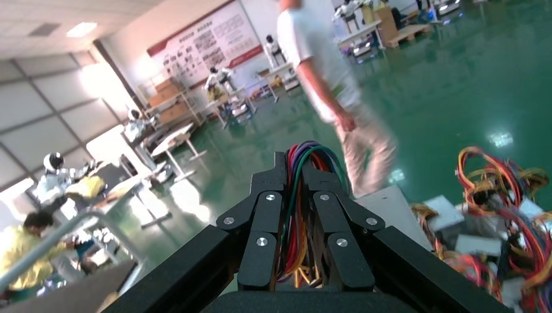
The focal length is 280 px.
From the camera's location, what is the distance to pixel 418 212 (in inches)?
22.37

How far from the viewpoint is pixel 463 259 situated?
361 millimetres

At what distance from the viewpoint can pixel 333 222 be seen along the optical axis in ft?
0.342

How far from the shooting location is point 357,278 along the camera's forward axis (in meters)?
0.079

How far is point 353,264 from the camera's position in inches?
3.31

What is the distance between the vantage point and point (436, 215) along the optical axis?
0.549 metres

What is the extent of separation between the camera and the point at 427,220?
551 millimetres

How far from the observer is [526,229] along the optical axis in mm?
372
